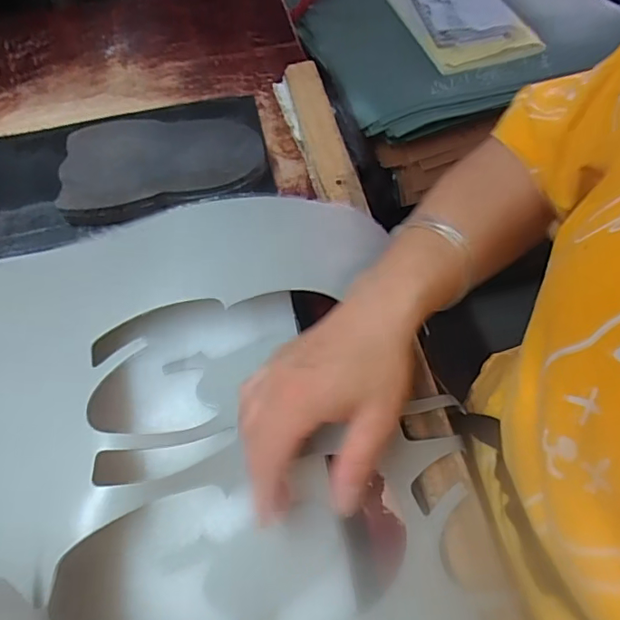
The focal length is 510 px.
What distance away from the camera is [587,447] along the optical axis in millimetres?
233

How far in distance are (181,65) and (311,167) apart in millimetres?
236

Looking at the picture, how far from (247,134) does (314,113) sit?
0.279 feet

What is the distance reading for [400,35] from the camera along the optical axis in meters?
1.040

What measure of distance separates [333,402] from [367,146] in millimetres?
756

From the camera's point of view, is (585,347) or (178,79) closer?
(585,347)

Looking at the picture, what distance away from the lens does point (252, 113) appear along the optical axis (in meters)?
0.551

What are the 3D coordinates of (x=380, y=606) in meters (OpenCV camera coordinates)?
(0.038, 0.161, 0.275)

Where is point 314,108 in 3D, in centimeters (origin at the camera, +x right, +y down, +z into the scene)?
(0.4, -21.4, 53.8)

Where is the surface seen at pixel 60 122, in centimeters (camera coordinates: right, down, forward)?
(-27.3, -20.5, 55.4)

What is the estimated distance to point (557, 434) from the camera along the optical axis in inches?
9.88

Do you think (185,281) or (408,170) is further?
(408,170)

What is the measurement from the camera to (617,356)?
0.227m

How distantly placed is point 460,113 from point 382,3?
0.340 meters

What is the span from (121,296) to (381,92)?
0.810 m

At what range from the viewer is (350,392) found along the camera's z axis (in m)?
0.262

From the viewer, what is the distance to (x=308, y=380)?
0.853 ft

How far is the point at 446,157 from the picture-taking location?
931 millimetres

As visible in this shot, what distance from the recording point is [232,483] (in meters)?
0.303

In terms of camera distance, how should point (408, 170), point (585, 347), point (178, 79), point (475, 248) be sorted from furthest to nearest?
point (408, 170)
point (178, 79)
point (475, 248)
point (585, 347)

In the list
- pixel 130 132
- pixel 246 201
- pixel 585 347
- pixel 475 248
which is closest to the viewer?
pixel 585 347

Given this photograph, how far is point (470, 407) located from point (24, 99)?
0.585m

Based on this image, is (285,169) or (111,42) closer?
(285,169)
